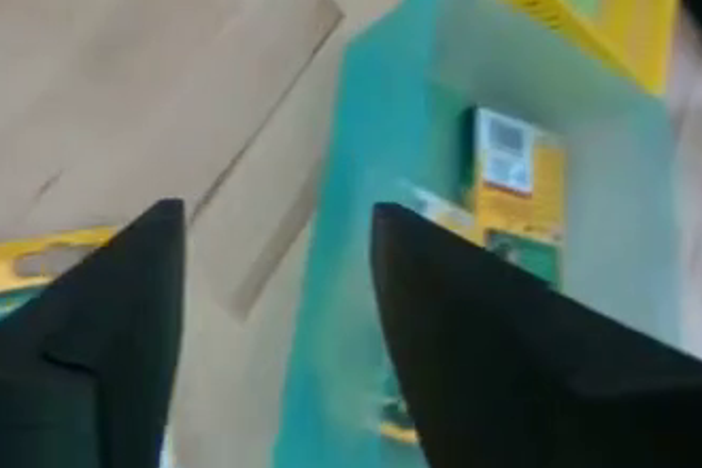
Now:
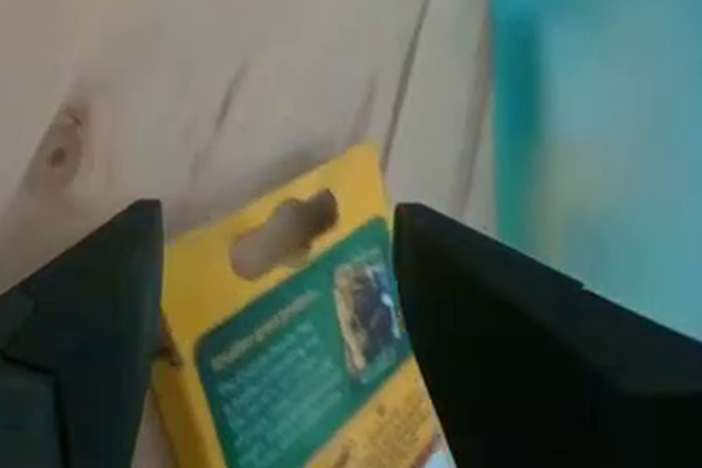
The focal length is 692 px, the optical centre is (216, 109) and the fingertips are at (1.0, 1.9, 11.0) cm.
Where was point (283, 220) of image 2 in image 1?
[57, 253]
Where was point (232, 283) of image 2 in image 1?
[8, 276]
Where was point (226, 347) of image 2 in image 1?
out of view
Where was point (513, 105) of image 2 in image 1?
[329, 225]
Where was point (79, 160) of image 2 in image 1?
out of view
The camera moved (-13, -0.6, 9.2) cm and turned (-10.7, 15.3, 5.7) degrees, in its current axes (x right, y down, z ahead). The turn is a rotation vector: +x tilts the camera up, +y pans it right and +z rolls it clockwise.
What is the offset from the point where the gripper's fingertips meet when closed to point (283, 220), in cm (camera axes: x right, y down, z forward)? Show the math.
Match in image 1: (57, 253)
Lens distortion: small
Corrected for the turn = (57, 253) rotated by (10.7, -15.3, -5.7) degrees = (-138, 155)
Disparity in x = -138 - 283 = -421 px
Pixels from centre = -138 - 216 = -354 px
Depth = (focal length × move right - pixels from centre × move ahead) / disparity = (692 × (-13) - (-354) × 9.2) / (-421) = (-8996 - (-3256.8)) / (-421) = -5739.2 / (-421) = 13.6 cm
Right of the camera = (x - centre x) × depth / focal length = (283 - 216) × 13.6 / 692 = 1.3 cm
Down from the camera = (y - centre y) × depth / focal length = (220 - 109) × 13.6 / 692 = 2.2 cm
From the fingertips = (right, down, depth) - fingertips = (1.3, 2.2, 13.6) - (1.0, 1.9, 11.0) = (0.3, 0.3, 2.6) cm
Is that point where the fingertips would close? no
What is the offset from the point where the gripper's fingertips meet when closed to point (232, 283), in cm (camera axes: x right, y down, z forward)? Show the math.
Match in image 1: (8, 276)
Lens distortion: small
Corrected for the turn = (8, 276) rotated by (10.7, -15.3, -5.7) degrees = (-192, 186)
Disparity in x = -192 - 232 = -424 px
Pixels from centre = -192 - 216 = -408 px
Depth = (focal length × move right - pixels from centre × move ahead) / disparity = (692 × (-13) - (-408) × 9.2) / (-424) = (-8996 - (-3753.6)) / (-424) = -5242.4 / (-424) = 12.4 cm
Right of the camera = (x - centre x) × depth / focal length = (232 - 216) × 12.4 / 692 = 0.3 cm
Down from the camera = (y - centre y) × depth / focal length = (283 - 109) × 12.4 / 692 = 3.1 cm
From the fingertips = (right, down, depth) - fingertips = (0.3, 3.1, 12.4) - (1.0, 1.9, 11.0) = (-0.7, 1.2, 1.4) cm
Is that point where the fingertips would close? maybe
